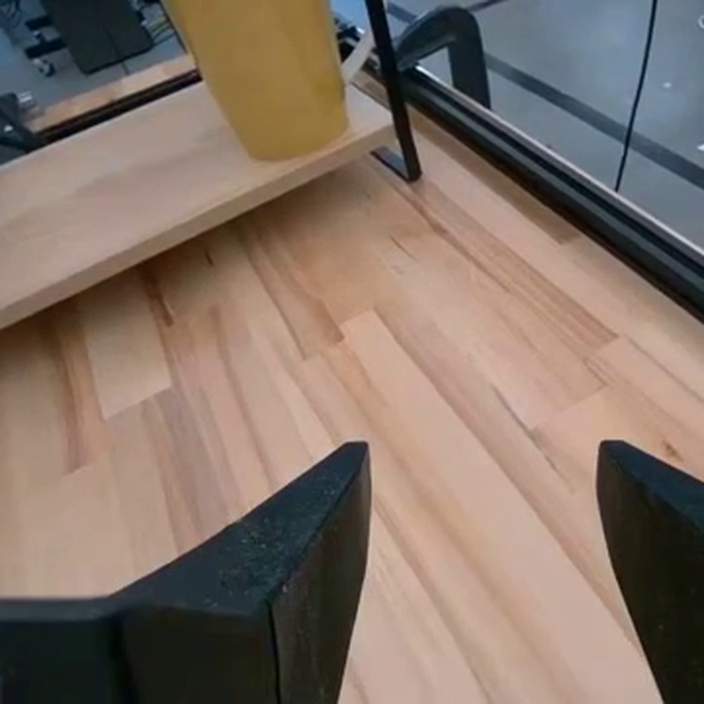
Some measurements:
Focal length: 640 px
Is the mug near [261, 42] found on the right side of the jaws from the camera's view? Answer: No
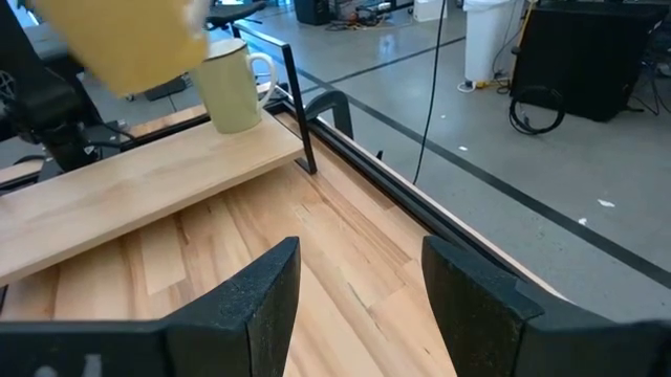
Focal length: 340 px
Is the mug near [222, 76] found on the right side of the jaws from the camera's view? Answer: No
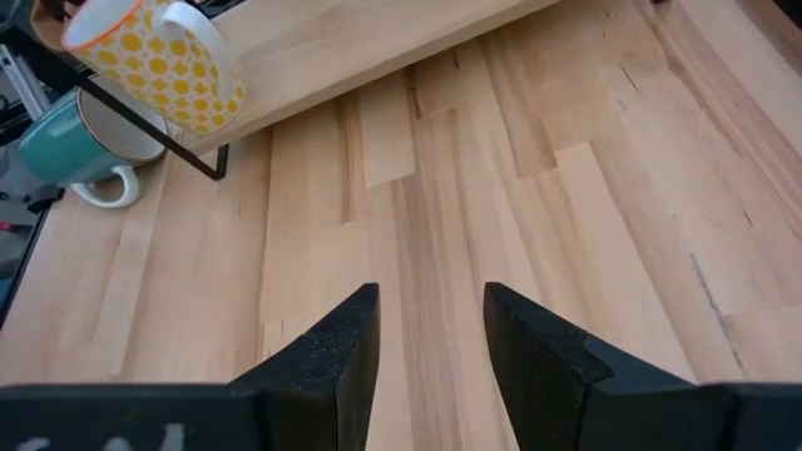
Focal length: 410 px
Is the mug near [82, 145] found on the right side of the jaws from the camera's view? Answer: No
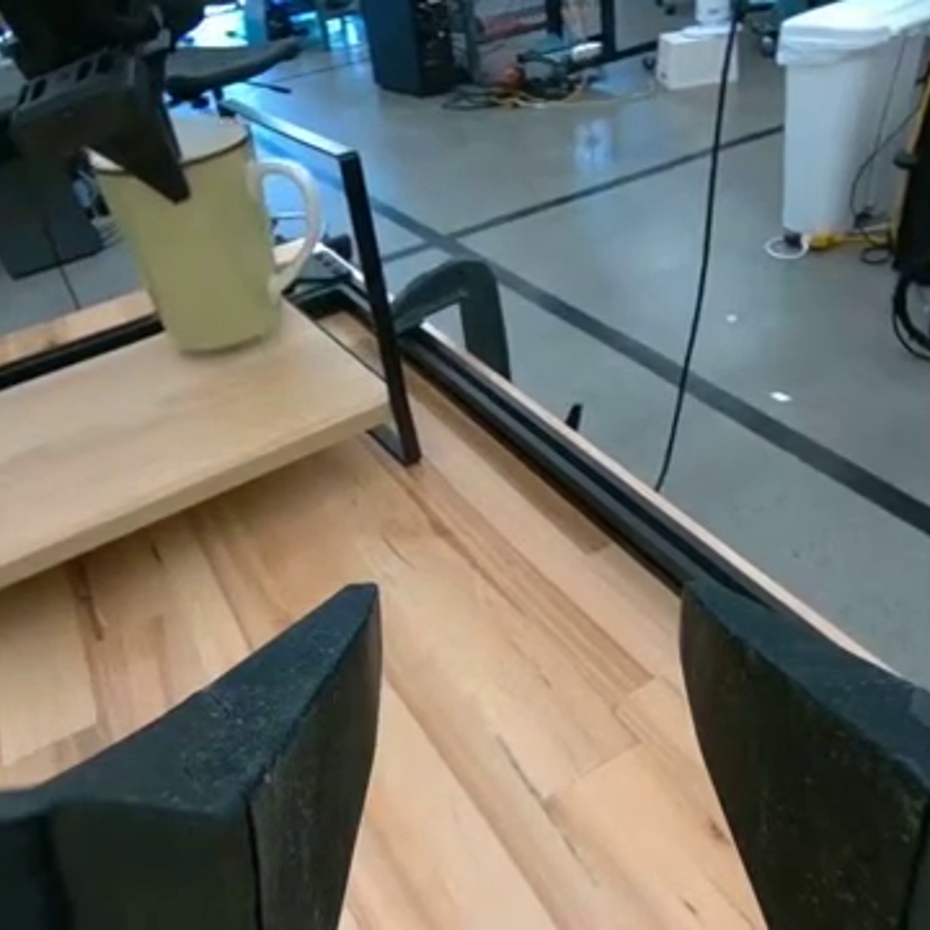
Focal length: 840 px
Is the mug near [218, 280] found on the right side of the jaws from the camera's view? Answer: No
